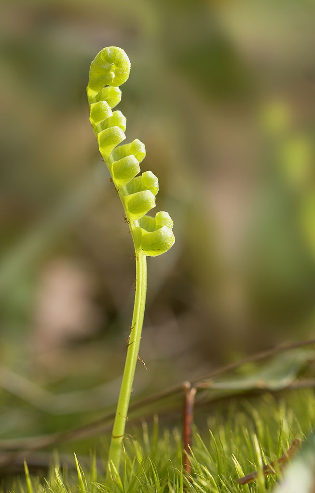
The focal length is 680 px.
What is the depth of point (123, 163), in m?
0.128
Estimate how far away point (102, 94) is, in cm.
13.3
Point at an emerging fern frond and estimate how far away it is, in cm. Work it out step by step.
Location: (134, 206)
Edges: (113, 46), (116, 469)
Size in the image = sqrt((116 - 113)**2 + (469 - 46)**2) = 423 px
Actual size ~ 8.1 cm
Depth = focal length * actual size / size in the image = 680 * 8.1 / 423 = 13.0 cm
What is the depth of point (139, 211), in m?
0.130
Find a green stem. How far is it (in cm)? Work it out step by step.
Location: (129, 361)
Edges: (117, 470), (145, 255)
Size in the image = sqrt((145 - 117)**2 + (470 - 255)**2) = 217 px
Actual size ~ 4.2 cm
Depth = focal length * actual size / size in the image = 680 * 4.2 / 217 = 13.2 cm
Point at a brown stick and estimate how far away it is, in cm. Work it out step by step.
Location: (273, 464)
Edges: (239, 484), (303, 440)
Size in the image = sqrt((303 - 239)**2 + (484 - 440)**2) = 78 px
Actual size ~ 1.4 cm
Depth = focal length * actual size / size in the image = 680 * 1.4 / 78 = 12.2 cm
